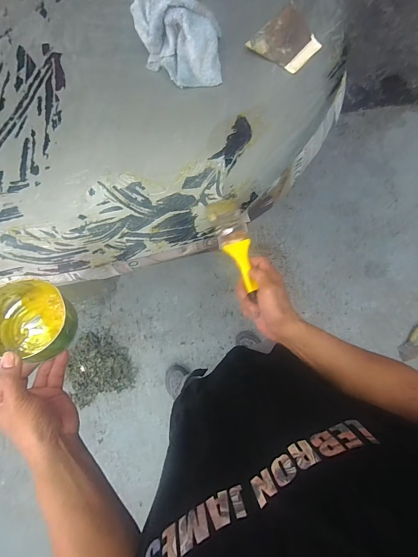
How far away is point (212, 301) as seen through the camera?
1.39 meters

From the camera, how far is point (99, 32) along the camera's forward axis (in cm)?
53.9

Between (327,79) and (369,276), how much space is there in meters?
1.06

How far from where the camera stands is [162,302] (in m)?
1.42

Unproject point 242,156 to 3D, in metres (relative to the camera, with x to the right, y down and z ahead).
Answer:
(0.059, -0.218, 0.514)

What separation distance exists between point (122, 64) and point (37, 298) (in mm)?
444

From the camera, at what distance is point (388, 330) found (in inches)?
53.48

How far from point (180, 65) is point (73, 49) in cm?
21.6

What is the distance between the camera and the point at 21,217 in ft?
1.65

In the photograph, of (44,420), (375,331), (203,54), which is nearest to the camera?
(44,420)

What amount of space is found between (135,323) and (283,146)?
3.633 ft

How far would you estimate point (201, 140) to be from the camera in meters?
0.50

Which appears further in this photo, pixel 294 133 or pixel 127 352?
pixel 127 352

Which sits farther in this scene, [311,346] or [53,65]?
[53,65]

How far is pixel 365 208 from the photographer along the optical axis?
4.830 ft

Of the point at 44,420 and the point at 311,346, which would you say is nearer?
the point at 44,420

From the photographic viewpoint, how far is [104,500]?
36.7cm

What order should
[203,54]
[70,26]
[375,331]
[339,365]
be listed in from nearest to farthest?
[339,365], [203,54], [70,26], [375,331]

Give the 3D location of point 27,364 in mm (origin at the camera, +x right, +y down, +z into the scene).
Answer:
(-247, 116, 406)

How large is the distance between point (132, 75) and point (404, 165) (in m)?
1.51

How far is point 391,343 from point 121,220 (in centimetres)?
135.7

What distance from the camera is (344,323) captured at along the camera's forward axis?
1.38 metres

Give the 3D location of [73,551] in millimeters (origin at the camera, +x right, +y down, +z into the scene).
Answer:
(-145, 290, 329)
